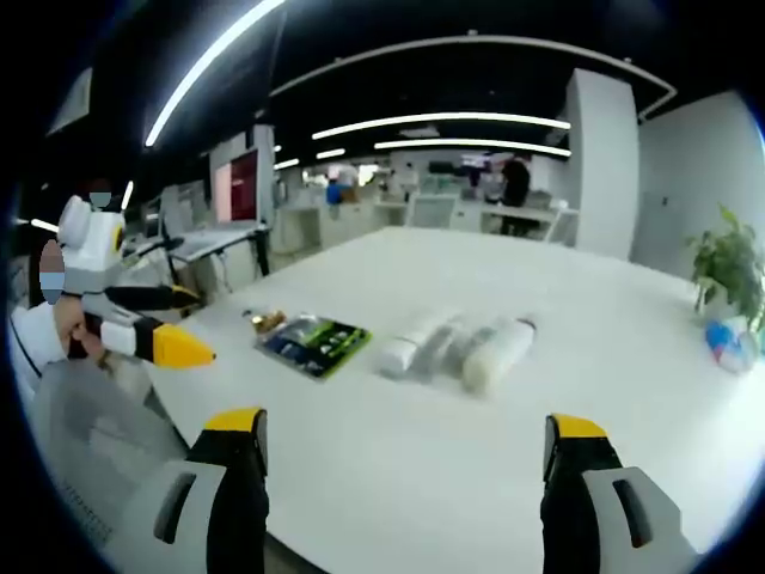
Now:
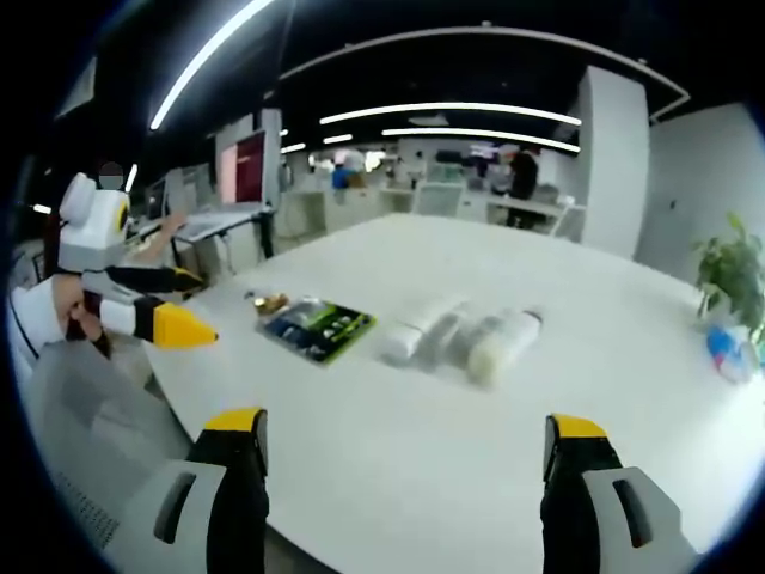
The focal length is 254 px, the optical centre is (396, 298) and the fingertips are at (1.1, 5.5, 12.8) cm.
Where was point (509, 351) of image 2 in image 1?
[503, 360]
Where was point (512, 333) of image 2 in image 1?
[506, 342]
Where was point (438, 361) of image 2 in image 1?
[433, 373]
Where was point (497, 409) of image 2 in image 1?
[493, 417]
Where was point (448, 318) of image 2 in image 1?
[443, 330]
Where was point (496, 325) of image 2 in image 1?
[490, 335]
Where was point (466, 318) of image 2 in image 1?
[461, 330]
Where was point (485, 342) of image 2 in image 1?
[479, 353]
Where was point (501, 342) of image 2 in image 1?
[495, 352]
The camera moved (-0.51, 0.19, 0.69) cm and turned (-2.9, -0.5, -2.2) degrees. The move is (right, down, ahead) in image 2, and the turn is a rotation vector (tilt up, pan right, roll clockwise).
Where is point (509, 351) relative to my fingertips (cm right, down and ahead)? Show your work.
Same point in image 1: (503, 360)
Lens distortion: small
Without the rotation = (503, 360) rotated by (2.9, 0.5, 2.2) degrees = (502, 351)
Disparity in x = 502 - 509 = -7 px, too small to triangulate
Depth by eye ≈ 26.0 cm
Right of the camera ≈ 12.7 cm
Down from the camera ≈ 6.0 cm
From the fingertips = (right, down, depth) - fingertips = (12.7, 6.0, 26.0) - (1.1, 5.5, 12.8) = (11.6, 0.5, 13.2) cm
Would closing now pinch that exact spot? no
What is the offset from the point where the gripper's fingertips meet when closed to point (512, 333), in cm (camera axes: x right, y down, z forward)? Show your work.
Same point in image 1: (506, 342)
Lens distortion: small
Without the rotation = (506, 342) rotated by (2.9, 0.5, 2.2) degrees = (506, 333)
Disparity in x = 506 - 512 = -6 px, too small to triangulate
Depth by eye ≈ 28.3 cm
Right of the camera ≈ 14.0 cm
Down from the camera ≈ 4.2 cm
From the fingertips = (right, down, depth) - fingertips = (14.0, 4.2, 28.3) - (1.1, 5.5, 12.8) = (12.9, -1.3, 15.5) cm
Would closing now pinch that exact spot? no
